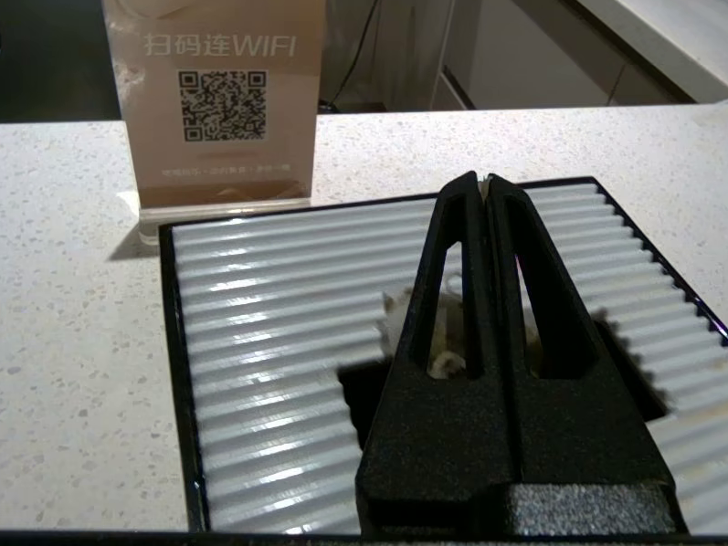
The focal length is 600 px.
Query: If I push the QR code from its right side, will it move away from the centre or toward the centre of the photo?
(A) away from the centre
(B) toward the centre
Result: (A) away from the centre
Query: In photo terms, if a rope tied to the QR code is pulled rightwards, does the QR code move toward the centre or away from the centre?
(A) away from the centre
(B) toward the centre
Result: (B) toward the centre
